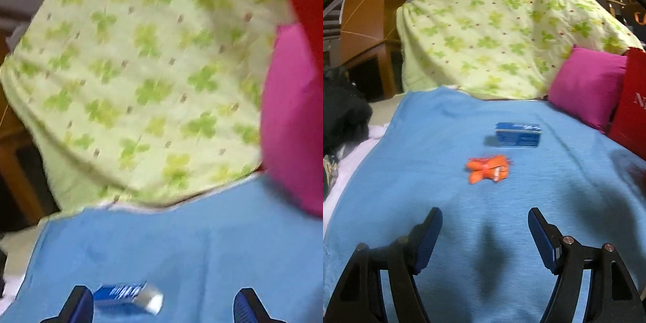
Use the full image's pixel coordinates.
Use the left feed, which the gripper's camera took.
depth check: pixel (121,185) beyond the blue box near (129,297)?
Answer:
yep
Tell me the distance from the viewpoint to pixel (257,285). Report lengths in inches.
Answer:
13.7 in or so.
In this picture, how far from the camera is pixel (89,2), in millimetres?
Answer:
Approximately 1054 mm.
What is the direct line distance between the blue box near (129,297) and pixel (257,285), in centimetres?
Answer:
Close to 17.3 cm.
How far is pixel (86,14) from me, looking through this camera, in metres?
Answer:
Roughly 1.065 m.
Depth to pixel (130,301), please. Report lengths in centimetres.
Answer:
36.2 cm from the camera.
